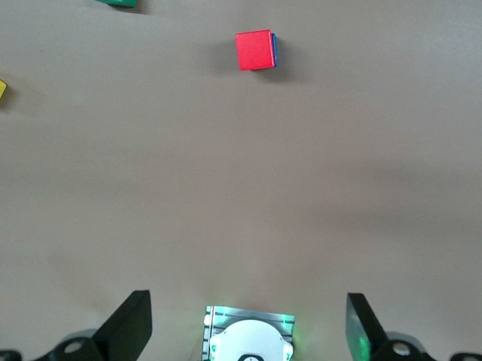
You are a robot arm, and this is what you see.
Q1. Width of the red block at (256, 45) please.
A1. approximately 5.3cm

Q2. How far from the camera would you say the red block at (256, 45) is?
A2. approximately 46.8cm

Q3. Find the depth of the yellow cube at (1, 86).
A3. approximately 56.2cm

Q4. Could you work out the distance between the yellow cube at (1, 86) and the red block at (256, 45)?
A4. approximately 45.0cm

